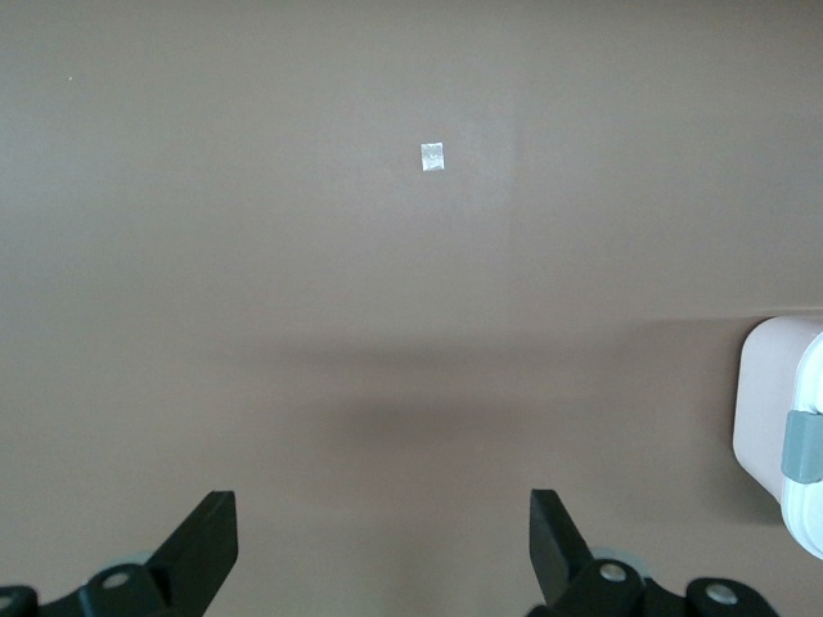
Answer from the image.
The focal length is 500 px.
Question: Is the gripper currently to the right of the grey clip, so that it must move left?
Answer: no

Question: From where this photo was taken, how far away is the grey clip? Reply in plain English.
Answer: It's about 17.2 inches away.

